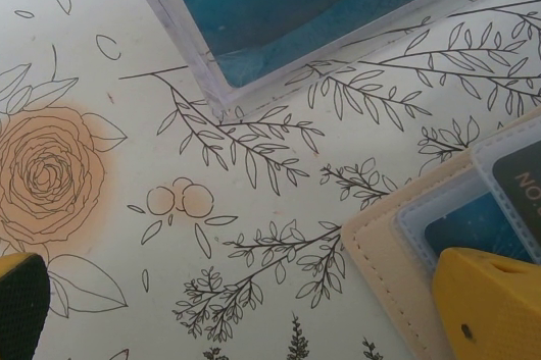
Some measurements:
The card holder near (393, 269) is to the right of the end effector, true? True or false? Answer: True
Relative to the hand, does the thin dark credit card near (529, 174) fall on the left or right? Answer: right
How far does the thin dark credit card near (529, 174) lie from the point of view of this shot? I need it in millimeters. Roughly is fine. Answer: 95
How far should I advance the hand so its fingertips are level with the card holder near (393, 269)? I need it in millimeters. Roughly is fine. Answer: 6
